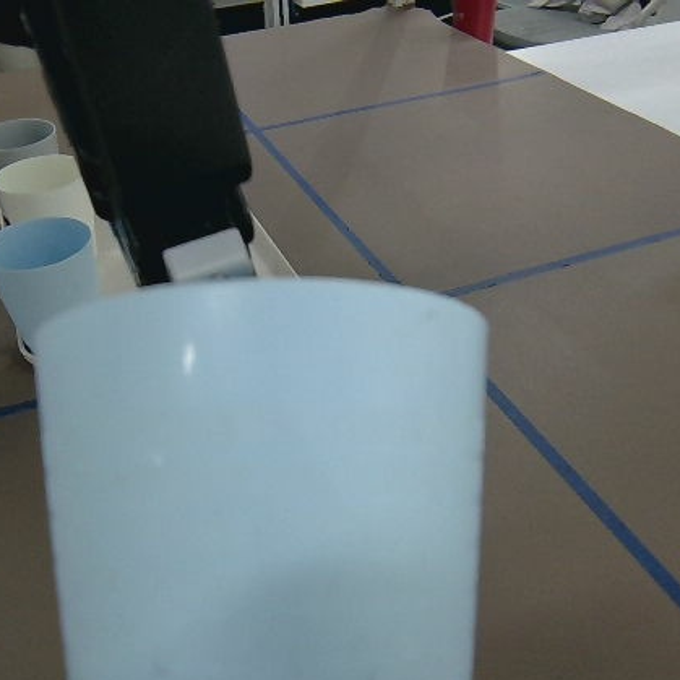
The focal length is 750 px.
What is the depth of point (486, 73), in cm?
98.0
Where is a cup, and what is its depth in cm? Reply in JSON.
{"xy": [258, 520], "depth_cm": 12.2}
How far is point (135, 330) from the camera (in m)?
0.123
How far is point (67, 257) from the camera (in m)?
0.550
